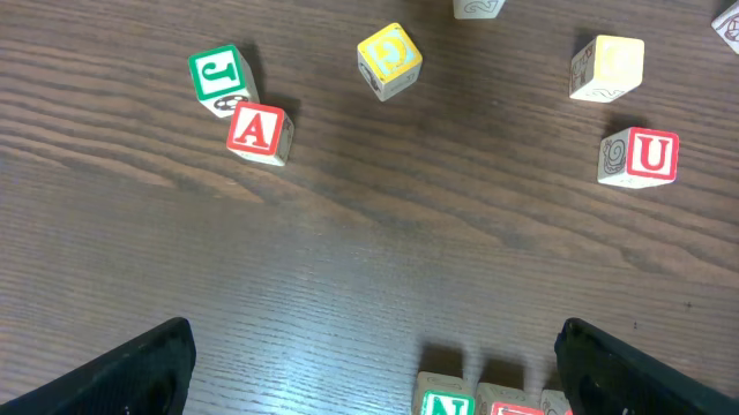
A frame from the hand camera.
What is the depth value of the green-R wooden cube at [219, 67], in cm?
About 22.6 cm
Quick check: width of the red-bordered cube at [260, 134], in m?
About 0.037 m
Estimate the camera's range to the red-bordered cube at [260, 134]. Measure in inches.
About 8.8 in
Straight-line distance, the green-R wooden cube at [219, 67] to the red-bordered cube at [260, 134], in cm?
About 4.9 cm
